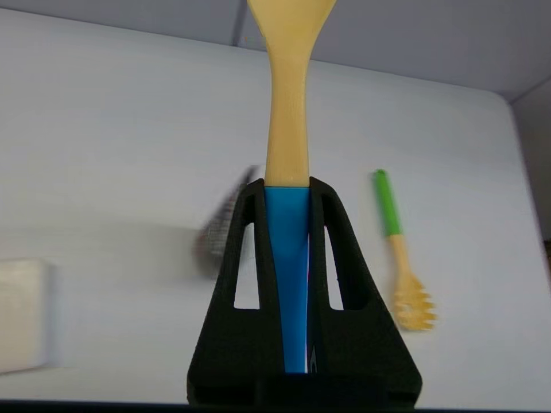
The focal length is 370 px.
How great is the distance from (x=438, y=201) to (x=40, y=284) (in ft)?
1.541

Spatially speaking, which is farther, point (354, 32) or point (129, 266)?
point (354, 32)

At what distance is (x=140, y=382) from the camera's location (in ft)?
1.107

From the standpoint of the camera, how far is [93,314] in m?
0.346

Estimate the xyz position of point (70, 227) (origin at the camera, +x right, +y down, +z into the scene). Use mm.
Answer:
(-211, 22, 367)

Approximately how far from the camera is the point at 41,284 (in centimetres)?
32.1

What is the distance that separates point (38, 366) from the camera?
0.314m

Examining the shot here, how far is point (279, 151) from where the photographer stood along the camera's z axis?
125mm

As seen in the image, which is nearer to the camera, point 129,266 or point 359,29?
point 129,266

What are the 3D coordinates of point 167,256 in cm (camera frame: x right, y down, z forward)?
(-11.4, 5.2, 38.3)

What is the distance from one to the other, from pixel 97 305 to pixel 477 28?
55.3 cm

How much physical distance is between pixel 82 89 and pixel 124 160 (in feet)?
0.352

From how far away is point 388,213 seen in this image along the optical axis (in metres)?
0.463

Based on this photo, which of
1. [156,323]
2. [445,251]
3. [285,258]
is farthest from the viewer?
[445,251]

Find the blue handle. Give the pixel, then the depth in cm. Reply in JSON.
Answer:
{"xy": [287, 257], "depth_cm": 12.3}

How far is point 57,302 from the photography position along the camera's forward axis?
337 millimetres

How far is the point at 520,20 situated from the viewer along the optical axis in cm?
47.5

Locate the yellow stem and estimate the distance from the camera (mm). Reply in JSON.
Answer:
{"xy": [287, 115], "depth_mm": 125}

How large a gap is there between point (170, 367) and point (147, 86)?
0.323 metres
